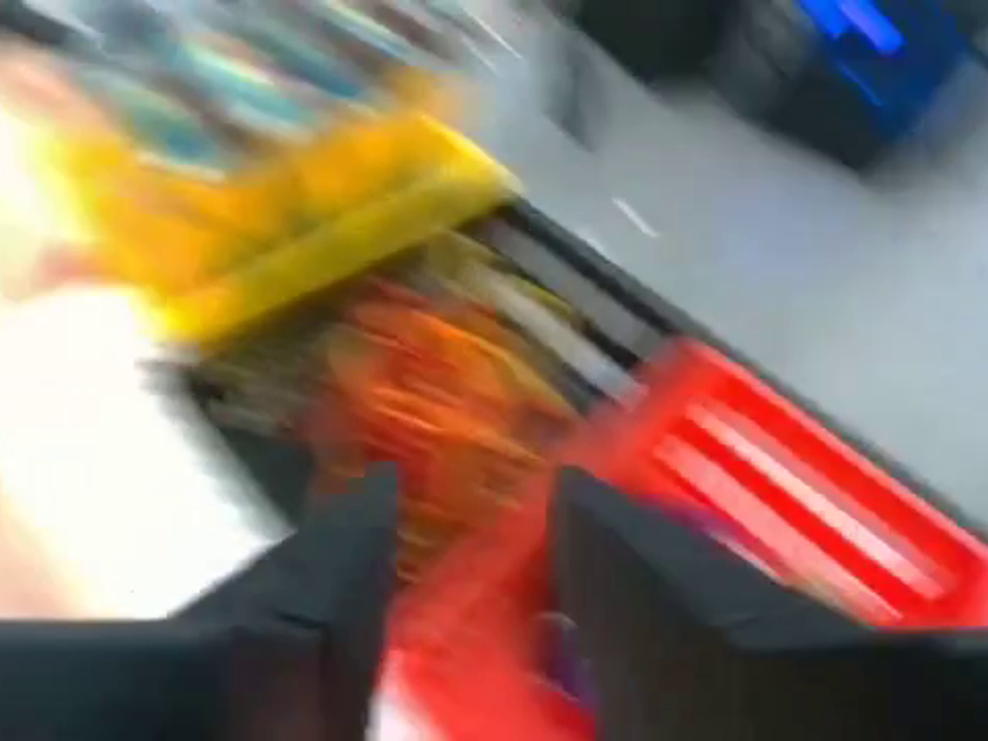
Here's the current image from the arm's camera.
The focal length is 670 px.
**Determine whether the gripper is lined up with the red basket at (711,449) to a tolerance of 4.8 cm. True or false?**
false

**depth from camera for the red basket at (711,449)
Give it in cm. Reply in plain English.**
The picture puts the red basket at (711,449) at a depth of 24.1 cm.

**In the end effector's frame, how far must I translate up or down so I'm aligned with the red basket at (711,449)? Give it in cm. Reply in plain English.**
For the arm to point straight at the red basket at (711,449), its up/down shift in the end effector's frame is 5.4 cm down.

